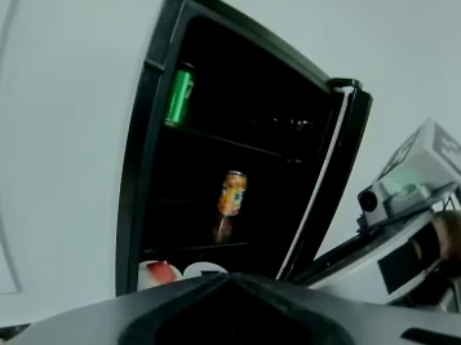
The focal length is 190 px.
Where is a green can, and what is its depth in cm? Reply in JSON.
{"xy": [181, 96], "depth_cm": 33.3}
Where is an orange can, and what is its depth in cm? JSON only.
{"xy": [230, 194], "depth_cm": 49.7}
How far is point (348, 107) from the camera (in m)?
0.335
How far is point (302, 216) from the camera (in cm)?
41.1
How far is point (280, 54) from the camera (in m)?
0.254
